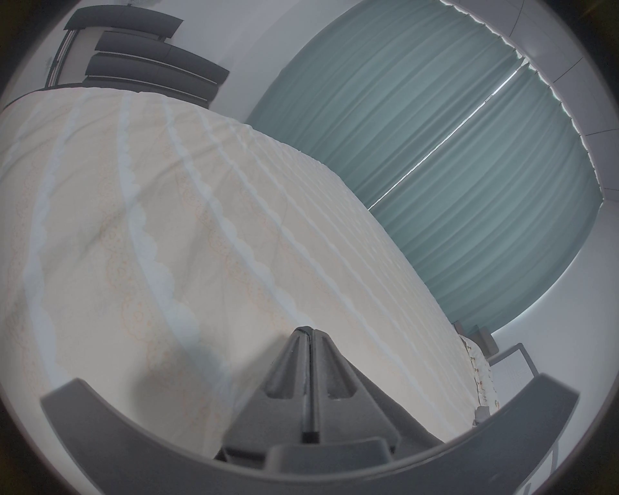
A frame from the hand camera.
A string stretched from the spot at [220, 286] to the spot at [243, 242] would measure 5.0 cm.
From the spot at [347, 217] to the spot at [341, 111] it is 128.7 cm.
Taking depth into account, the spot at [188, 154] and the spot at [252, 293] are 18.3 cm apart.
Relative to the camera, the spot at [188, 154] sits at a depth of 15.8 cm.
